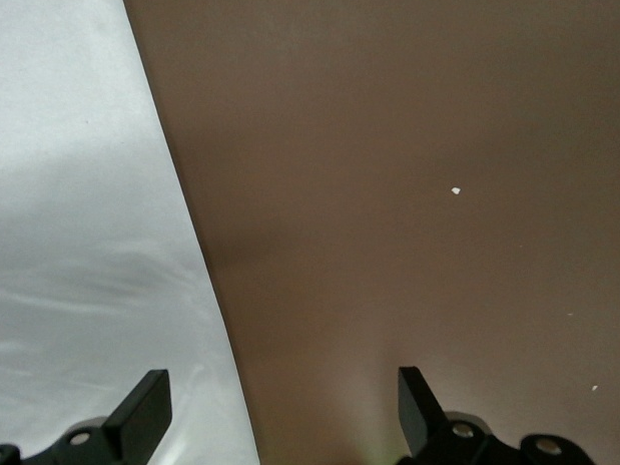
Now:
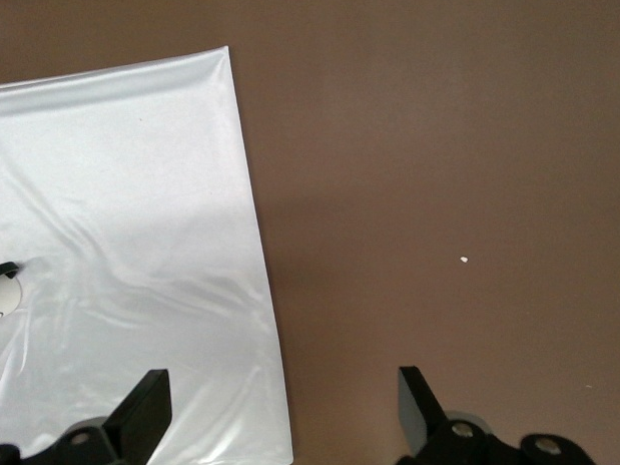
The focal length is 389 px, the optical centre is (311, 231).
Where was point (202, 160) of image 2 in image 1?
[60, 64]
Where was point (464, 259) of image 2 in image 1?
[456, 190]
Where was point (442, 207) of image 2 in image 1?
[433, 123]
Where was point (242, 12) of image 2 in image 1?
out of view
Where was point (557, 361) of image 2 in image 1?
[547, 295]
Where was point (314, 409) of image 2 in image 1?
[280, 401]
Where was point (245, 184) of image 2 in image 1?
[145, 104]
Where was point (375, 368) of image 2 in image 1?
[353, 339]
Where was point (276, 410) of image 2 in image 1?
[232, 412]
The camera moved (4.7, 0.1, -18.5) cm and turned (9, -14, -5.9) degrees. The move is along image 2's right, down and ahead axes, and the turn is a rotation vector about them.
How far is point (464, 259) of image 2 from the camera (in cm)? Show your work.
Match in image 1: (456, 190)
Lens distortion: small
Corrected for the turn = (456, 190) rotated by (-9, 14, 5.9) degrees = (578, 273)
Shift in x = 578 - 464 = 114 px
Pixels from centre = 578 - 311 = 267 px
Depth = (focal length * move right - pixels from centre * move ahead) / shift = (389 * 4.7 - 267 * (-18.5)) / 114 = (1828.3 - (-4939.5)) / 114 = 6767.8 / 114 = 59.4 cm
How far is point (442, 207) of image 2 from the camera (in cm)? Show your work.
Match in image 1: (433, 123)
Lens distortion: small
Corrected for the turn = (433, 123) rotated by (-9, 14, 5.9) degrees = (552, 197)
Shift in x = 552 - 442 = 110 px
Pixels from centre = 552 - 311 = 241 px
Depth = (focal length * move right - pixels from centre * move ahead) / shift = (389 * 4.7 - 241 * (-18.5)) / 110 = (1828.3 - (-4458.5)) / 110 = 6286.8 / 110 = 57.2 cm
